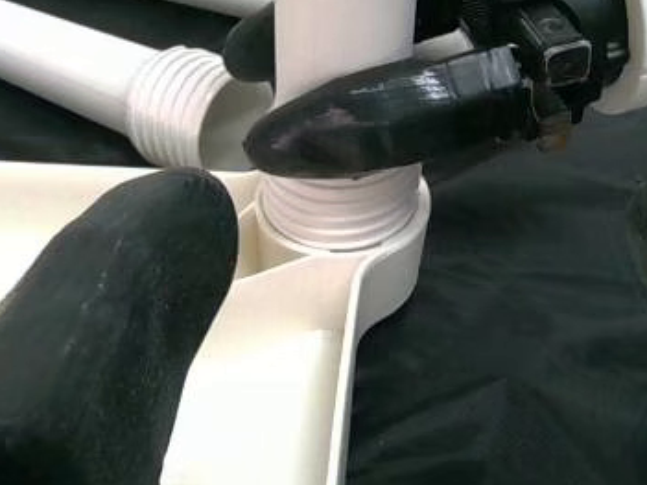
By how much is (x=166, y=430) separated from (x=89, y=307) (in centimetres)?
2.0

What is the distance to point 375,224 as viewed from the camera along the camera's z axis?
20.9 centimetres

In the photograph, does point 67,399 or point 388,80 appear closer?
point 67,399

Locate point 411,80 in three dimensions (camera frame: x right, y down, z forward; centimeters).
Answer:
(2.2, -3.9, 17.7)

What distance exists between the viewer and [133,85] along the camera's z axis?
280mm

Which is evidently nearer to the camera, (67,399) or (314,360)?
(67,399)

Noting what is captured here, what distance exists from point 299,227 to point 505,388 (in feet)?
0.251

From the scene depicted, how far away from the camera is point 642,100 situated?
200mm

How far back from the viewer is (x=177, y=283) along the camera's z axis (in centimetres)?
8.0

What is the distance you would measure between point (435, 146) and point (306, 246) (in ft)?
0.163

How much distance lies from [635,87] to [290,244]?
4.12 inches

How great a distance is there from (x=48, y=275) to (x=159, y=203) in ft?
0.058

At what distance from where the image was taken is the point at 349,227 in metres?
0.208

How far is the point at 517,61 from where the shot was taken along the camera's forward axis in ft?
0.599

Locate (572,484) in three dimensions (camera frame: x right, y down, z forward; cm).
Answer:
(6.5, 6.3, 19.9)

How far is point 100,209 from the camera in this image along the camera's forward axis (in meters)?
0.083

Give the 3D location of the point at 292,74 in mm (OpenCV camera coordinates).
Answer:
(-8, -43, 189)

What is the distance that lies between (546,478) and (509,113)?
0.317 feet

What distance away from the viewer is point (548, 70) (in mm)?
176

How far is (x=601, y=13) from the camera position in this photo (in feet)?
0.612
